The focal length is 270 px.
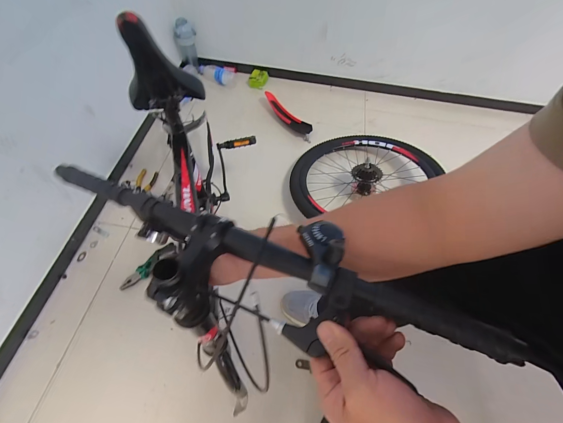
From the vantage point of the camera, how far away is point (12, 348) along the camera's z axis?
0.684 metres

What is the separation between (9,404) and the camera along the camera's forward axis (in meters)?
0.634

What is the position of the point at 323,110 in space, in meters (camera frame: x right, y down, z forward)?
(0.199, -0.472, 1.243)

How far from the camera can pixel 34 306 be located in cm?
73.1

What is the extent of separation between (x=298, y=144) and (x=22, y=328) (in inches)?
41.63

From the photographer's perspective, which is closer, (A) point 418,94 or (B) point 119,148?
(B) point 119,148

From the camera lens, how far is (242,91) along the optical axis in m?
1.227

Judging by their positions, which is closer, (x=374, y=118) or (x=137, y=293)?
(x=137, y=293)

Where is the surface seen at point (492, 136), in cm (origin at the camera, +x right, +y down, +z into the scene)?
(93.4, -33.0, 117.7)

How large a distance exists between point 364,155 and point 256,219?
56.8 centimetres

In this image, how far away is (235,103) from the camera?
1224mm

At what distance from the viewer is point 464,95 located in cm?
123.8

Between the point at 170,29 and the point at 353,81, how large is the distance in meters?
0.882

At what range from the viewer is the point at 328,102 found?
4.269 feet

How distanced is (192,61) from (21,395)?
52.14 inches

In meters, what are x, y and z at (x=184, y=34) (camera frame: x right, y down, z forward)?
(-0.402, -0.735, 1.105)

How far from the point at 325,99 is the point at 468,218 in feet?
3.910

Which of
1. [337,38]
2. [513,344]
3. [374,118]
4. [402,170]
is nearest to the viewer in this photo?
[513,344]

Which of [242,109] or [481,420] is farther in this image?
[242,109]

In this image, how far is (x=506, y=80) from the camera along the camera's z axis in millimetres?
1213

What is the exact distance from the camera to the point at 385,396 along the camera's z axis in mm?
185

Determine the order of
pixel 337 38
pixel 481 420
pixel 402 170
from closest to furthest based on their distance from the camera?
1. pixel 481 420
2. pixel 402 170
3. pixel 337 38

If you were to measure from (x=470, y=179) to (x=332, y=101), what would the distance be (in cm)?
118.0
